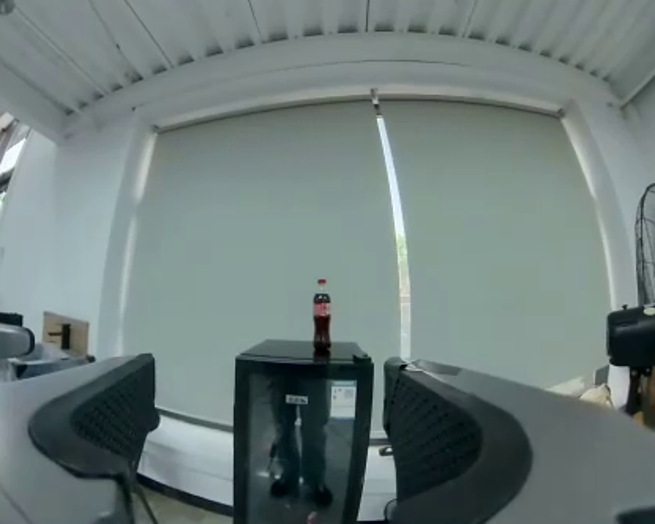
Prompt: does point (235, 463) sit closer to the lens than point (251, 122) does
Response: Yes.

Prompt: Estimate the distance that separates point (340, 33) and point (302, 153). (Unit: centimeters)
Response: 90 cm.

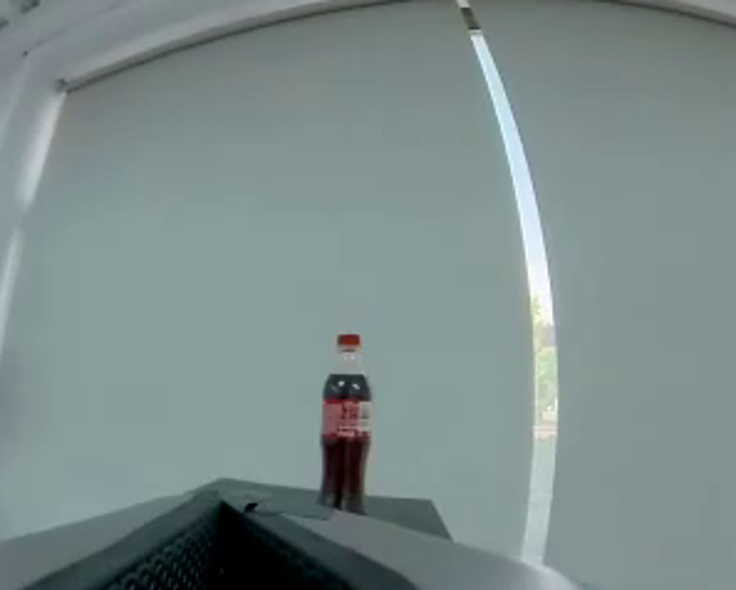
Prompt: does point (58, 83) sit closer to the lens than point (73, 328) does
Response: No.

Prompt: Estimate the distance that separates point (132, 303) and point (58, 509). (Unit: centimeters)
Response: 70 cm.

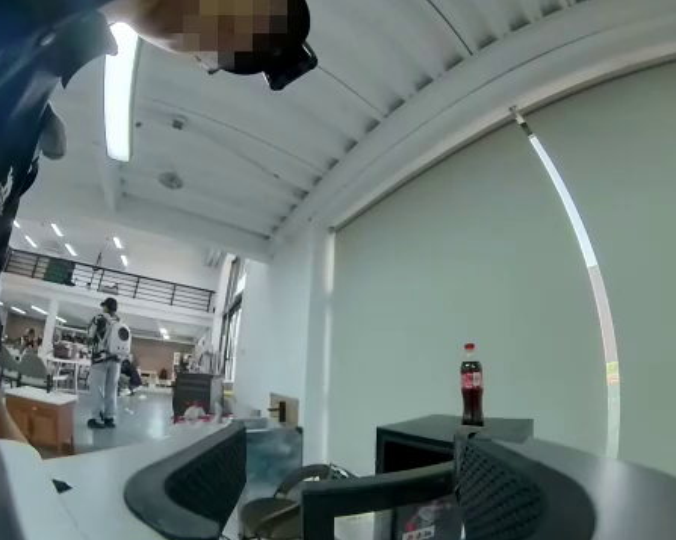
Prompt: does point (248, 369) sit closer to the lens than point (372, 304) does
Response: No.

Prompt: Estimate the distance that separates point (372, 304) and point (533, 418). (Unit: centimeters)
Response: 111 cm.

